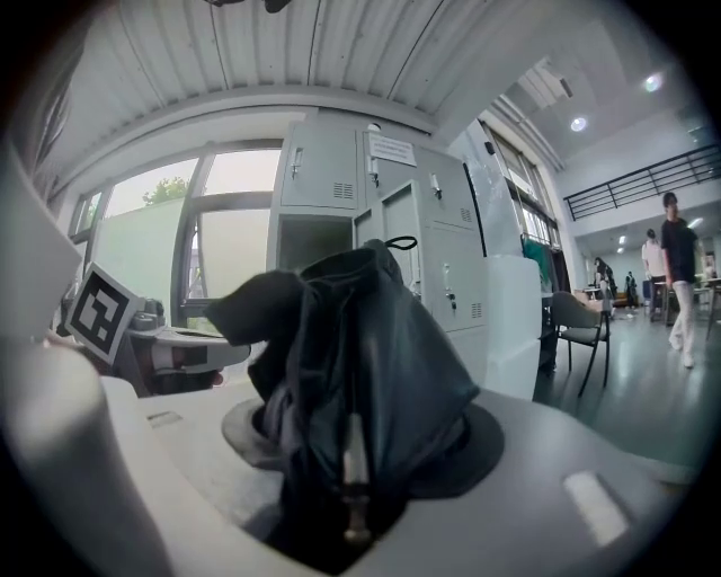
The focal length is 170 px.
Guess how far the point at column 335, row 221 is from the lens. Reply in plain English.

I'd say 0.559 m.

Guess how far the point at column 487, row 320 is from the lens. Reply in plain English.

I'd say 0.694 m.

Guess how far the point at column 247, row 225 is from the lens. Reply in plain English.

I'd say 1.130 m.

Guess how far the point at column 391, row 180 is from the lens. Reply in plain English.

I'd say 0.604 m.

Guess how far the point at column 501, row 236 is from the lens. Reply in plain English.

I'd say 0.811 m.

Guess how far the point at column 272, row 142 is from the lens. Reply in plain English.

I'd say 1.169 m.

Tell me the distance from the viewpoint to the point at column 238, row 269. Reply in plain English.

Depth: 1.121 m.

